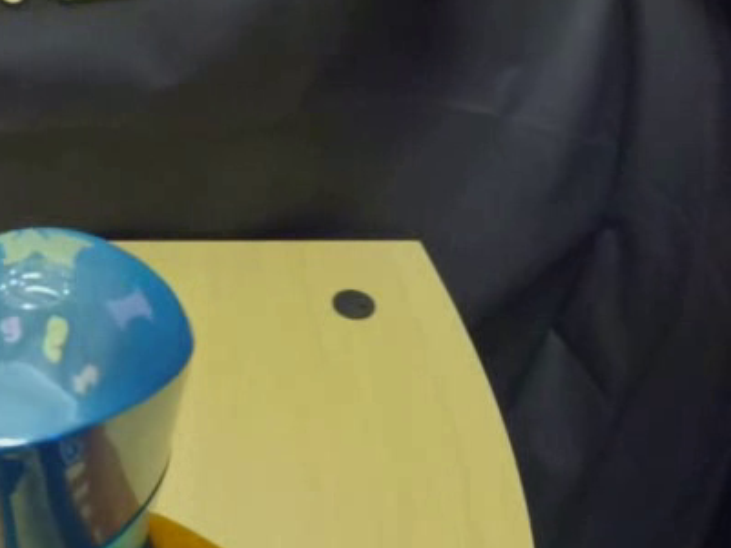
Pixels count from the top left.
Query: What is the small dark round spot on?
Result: The pale yellow tabletop
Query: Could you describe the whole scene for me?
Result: A pale yellow, wood-look surface with a curved right edge stands in front of dark, wrinkled fabric. On the left is a shiny rounded object with a blue top decorated with pastel shapes, and a bit of something orange-yellow shows at the bottom. A small dark round spot is visible on the pale surface.
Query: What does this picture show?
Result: It shows a shiny, rounded blue-topped object with pastel decorations in front of a light wood-look tabletop, with dark draped fabric around it.
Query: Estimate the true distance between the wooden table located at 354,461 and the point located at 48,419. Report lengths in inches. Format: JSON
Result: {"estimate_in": 20.9}
